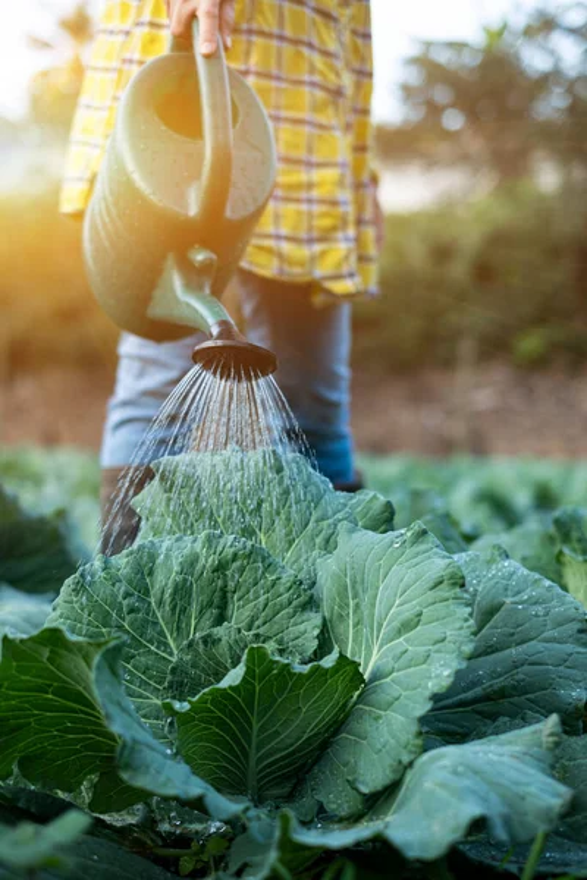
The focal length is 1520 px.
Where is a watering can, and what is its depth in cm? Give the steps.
Position in the image: (181, 204)
Edge pixels: (172, 339), (195, 19)
Size in the image = √((195 − 172)² + (339 − 19)²) = 321 px
True size ≈ 34.5 cm
Distance from the camera = focal length × true size ÷ size in the image = 1520 × 34.5 ÷ 321 = 163.4 cm
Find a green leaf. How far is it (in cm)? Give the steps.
Position in the image: (391, 653)
Edge pixels: (355, 808), (414, 524)
Size in the image = √((414 − 355)² + (808 − 524)²) = 290 px
True size ≈ 24.9 cm
Distance from the camera = focal length × true size ÷ size in the image = 1520 × 24.9 ÷ 290 = 130.5 cm
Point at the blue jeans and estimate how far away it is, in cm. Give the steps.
Position in the image: (295, 374)
Edge pixels: (110, 398), (348, 360)
Size in the image = √((348 − 110)² + (398 − 360)²) = 241 px
True size ≈ 33.0 cm
Distance from the camera = focal length × true size ÷ size in the image = 1520 × 33.0 ÷ 241 = 208.1 cm
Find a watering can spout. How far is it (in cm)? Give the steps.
Position in the image: (207, 319)
Edge pixels: (166, 261), (251, 379)
Size in the image = √((251 − 166)² + (379 − 261)²) = 145 px
True size ≈ 15.0 cm
Distance from the camera = focal length × true size ÷ size in the image = 1520 × 15.0 ÷ 145 = 157.2 cm
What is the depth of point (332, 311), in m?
2.127
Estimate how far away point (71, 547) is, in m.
2.161
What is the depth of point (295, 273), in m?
1.992
